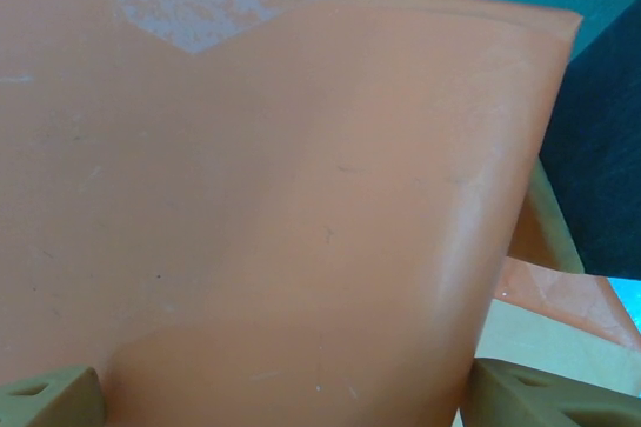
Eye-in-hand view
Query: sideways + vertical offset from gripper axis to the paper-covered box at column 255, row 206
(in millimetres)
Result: left 4 millimeters and up 37 millimeters
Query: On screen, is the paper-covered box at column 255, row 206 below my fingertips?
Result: no
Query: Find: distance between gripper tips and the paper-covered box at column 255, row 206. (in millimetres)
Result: 38 millimeters
